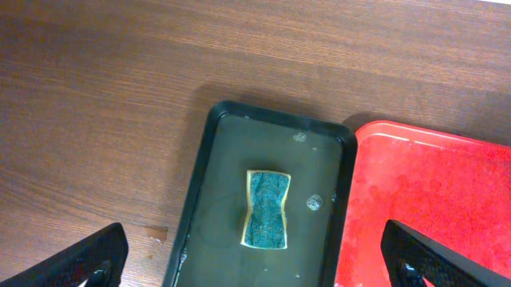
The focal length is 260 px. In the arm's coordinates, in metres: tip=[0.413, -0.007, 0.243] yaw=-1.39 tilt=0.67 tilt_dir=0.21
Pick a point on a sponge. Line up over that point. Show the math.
Sponge: at (265, 236)
Going straight down, the gripper lands at: (257, 210)
Error right in the image ≈ 0.009 m
Error up in the image ≈ -0.030 m
Image right, in the arm's axes = (cos(yaw), sin(yaw)) = (cos(-1.39), sin(-1.39)) = (0.180, -0.984)
Image up, in the arm's axes = (-sin(yaw), cos(yaw)) = (0.984, 0.180)
Move = error right × image right + error up × image up = 0.009 × (0.180, -0.984) + (-0.030) × (0.984, 0.180) = (-0.028, -0.014) m
New position = tip + move = (0.413, -0.007) + (-0.028, -0.014) = (0.385, -0.021) m
Distance to move = √((-0.028)² + (-0.014)²) = 0.031 m
Lined up to begin with (within 0.02 m)? 0.031 ≥ 0.02, so no
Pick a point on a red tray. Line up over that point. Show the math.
Red tray: at (432, 176)
Going straight down, the gripper lands at: (257, 210)
Error right in the image ≈ 0.234 m
Error up in the image ≈ 0.045 m
Image right, in the arm's axes = (cos(yaw), sin(yaw)) = (cos(-1.39), sin(-1.39)) = (0.180, -0.984)
Image up, in the arm's axes = (-sin(yaw), cos(yaw)) = (0.984, 0.180)
Move = error right × image right + error up × image up = 0.234 × (0.180, -0.984) + 0.045 × (0.984, 0.180) = (0.086, -0.222) m
New position = tip + move = (0.413, -0.007) + (0.086, -0.222) = (0.499, -0.229) m
Distance to move = √(0.086² + (-0.222)²) = 0.238 m
Lined up to begin with (within 0.02 m)? 0.238 ≥ 0.02, so no
